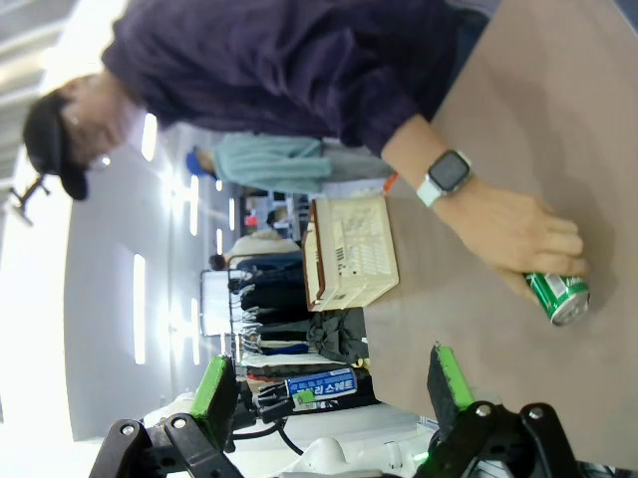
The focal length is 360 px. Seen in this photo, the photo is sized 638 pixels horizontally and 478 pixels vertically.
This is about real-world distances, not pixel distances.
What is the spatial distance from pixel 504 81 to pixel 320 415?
1699 millimetres

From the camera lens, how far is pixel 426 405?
0.755m

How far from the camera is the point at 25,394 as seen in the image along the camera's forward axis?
1.588 metres

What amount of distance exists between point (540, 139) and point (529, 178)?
54 mm

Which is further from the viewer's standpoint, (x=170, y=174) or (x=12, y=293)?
(x=170, y=174)

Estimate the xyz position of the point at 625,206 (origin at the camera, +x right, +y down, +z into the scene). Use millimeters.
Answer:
(287, -38, 259)

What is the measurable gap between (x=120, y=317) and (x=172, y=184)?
1.551 m

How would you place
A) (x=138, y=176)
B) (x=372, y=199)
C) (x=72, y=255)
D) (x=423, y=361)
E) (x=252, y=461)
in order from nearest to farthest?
(x=423, y=361)
(x=372, y=199)
(x=252, y=461)
(x=72, y=255)
(x=138, y=176)

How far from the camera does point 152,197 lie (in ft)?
10.225

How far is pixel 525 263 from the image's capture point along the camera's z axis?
309mm

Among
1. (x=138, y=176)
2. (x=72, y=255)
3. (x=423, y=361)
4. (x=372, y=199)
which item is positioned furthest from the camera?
(x=138, y=176)

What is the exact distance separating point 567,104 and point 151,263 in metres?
3.199

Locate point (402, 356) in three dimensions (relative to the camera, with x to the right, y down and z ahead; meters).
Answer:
(0.208, 0.288, 0.915)

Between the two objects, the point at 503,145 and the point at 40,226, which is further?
the point at 40,226

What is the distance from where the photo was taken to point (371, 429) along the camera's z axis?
165.3cm

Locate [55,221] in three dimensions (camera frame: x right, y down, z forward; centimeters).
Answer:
(-182.4, -17.4, 200.3)

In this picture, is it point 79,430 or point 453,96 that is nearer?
point 453,96

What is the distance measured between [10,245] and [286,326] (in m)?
1.820

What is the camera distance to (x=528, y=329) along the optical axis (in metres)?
0.421

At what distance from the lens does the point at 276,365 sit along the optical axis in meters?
1.687

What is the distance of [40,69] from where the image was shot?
204.2cm

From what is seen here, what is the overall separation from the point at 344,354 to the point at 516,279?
1.380 m

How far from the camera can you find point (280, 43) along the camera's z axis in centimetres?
43.1
